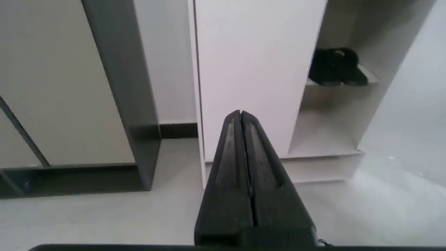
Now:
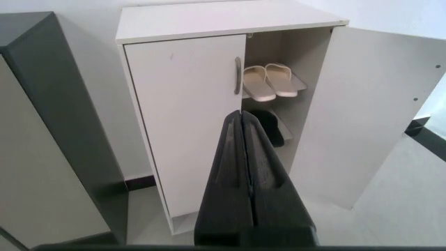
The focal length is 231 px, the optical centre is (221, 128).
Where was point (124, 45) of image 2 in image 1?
out of view
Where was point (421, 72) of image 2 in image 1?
out of view
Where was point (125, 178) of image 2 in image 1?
[159, 122]
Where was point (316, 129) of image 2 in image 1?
[429, 51]
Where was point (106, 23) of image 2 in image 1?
out of view
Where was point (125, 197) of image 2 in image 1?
[157, 143]
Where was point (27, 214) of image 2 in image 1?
[47, 112]
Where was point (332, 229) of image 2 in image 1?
[417, 219]
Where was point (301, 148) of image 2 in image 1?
[395, 87]
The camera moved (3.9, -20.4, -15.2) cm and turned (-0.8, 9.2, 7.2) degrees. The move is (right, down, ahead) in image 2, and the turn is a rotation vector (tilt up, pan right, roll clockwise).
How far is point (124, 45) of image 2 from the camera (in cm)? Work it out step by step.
Match in image 1: out of view, so can't triangulate
Depth by eye: about 38.9 cm
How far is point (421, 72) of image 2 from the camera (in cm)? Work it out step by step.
Match in image 1: out of view, so can't triangulate
Depth by eye: about 46.4 cm
